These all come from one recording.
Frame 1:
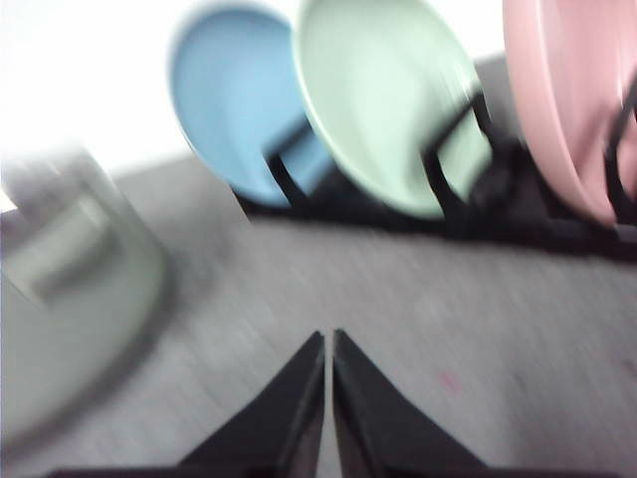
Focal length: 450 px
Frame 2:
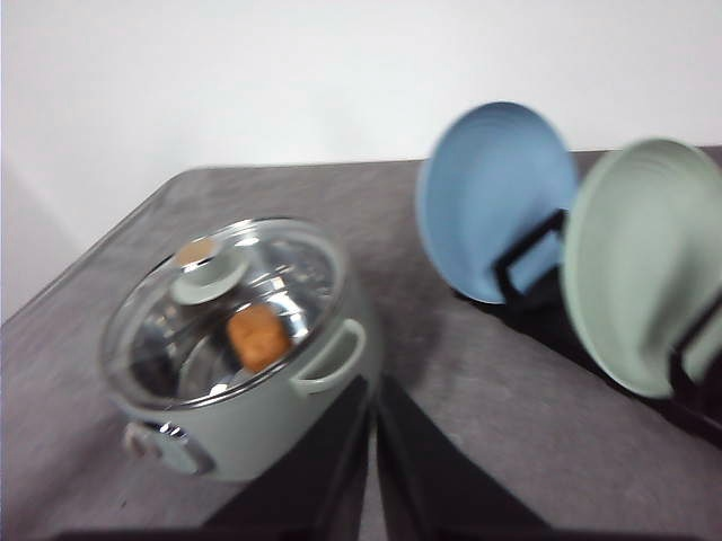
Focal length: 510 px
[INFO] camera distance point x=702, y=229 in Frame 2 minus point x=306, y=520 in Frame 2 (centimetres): 37.9
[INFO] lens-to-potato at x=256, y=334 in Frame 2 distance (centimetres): 48.3
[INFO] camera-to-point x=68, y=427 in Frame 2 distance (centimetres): 60.4
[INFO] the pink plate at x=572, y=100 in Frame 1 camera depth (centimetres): 29.9
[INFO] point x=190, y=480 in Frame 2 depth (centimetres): 49.8
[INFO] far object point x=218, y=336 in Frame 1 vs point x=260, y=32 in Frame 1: point x=260, y=32 in Frame 1
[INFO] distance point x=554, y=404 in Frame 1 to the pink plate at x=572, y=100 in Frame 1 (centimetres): 19.8
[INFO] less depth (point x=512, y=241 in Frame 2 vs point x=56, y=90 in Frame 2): point x=512, y=241 in Frame 2
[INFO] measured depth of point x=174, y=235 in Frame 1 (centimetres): 50.5
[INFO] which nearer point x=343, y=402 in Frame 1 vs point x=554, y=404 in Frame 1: point x=343, y=402 in Frame 1
